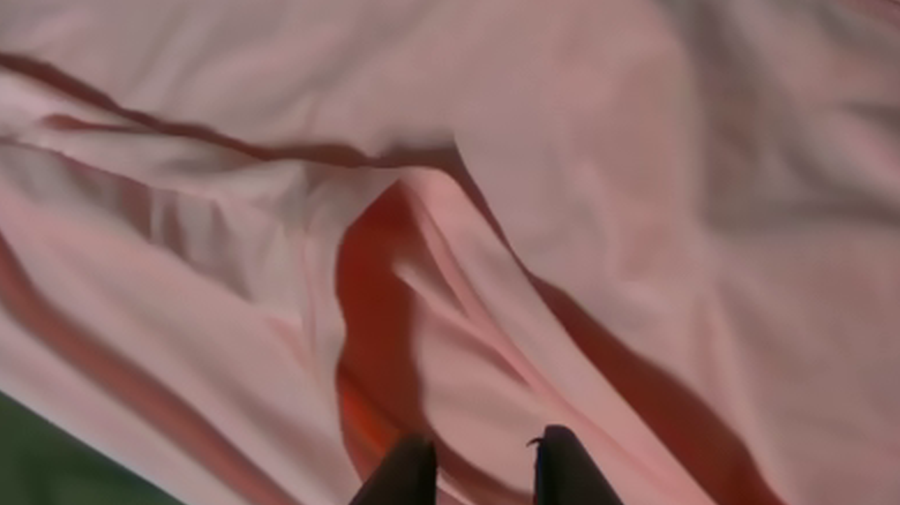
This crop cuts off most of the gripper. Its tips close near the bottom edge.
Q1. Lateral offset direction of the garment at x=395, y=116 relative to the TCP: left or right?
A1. left

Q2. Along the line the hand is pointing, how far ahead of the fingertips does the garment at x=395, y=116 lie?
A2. 0.161 m

